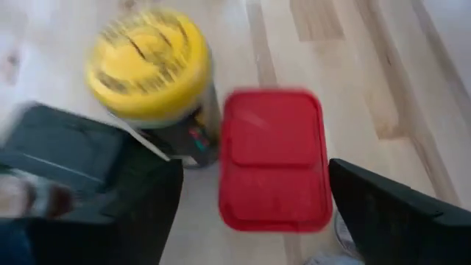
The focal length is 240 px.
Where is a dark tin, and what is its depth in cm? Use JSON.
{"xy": [59, 147], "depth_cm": 10.4}
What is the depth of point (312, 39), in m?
0.220
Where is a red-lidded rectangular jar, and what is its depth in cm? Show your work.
Location: (274, 159)
Edge pixels: (275, 89), (275, 231)
Span in pixels = 231 - 89 = 142 px
Actual span ~ 6.2 cm
Depth = focal length * actual span / span in pixels = 240 * 6.2 / 142 = 10.5 cm
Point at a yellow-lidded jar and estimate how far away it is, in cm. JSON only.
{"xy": [147, 62], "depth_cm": 8.6}
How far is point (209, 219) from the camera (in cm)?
17.0
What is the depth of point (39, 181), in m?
0.131
